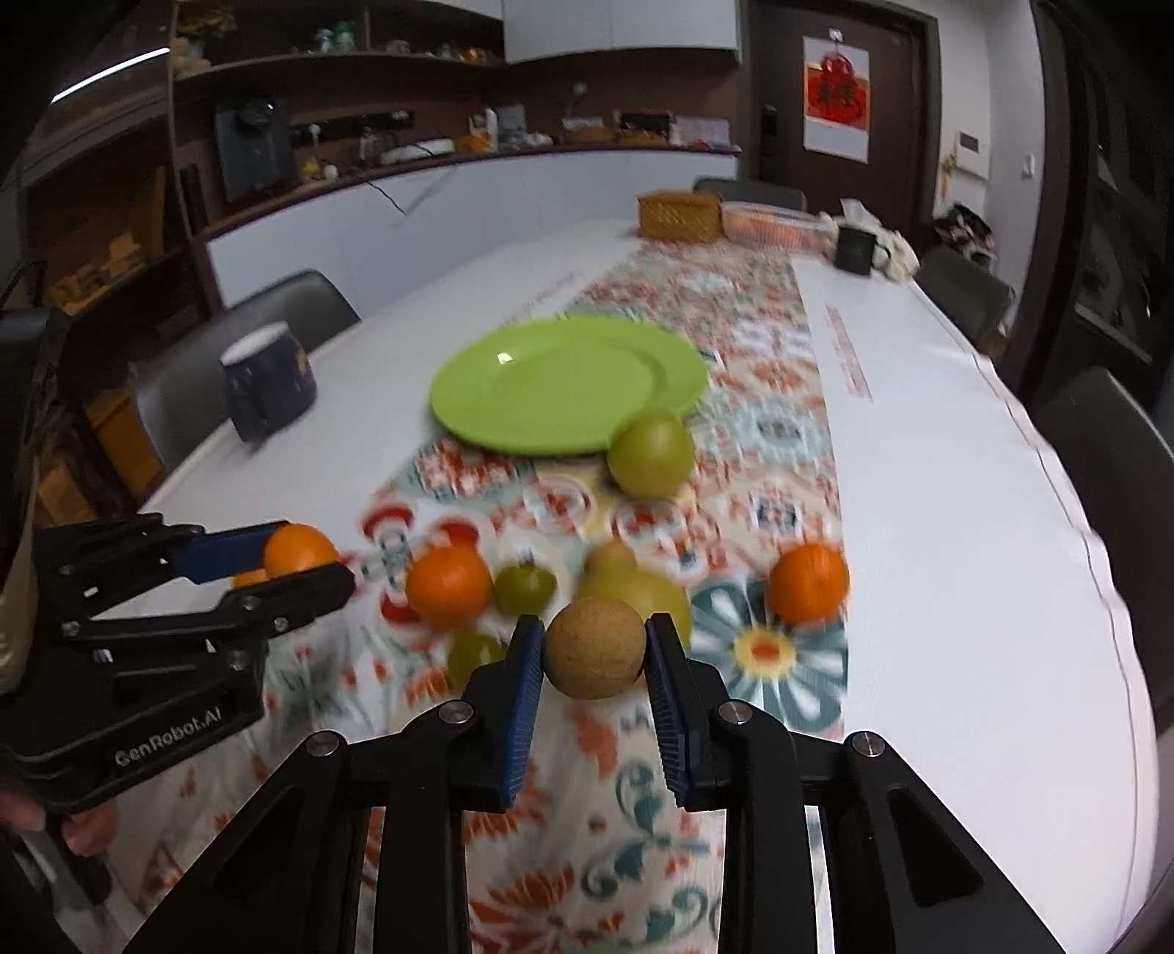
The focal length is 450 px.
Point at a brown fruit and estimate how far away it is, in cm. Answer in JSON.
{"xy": [593, 650], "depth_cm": 10.0}
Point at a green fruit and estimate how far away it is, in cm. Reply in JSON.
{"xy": [650, 455], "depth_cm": 23.4}
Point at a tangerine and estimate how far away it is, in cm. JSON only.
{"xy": [808, 577], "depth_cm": 17.9}
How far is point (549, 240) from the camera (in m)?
0.86
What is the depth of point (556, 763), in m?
0.16
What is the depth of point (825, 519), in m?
0.25
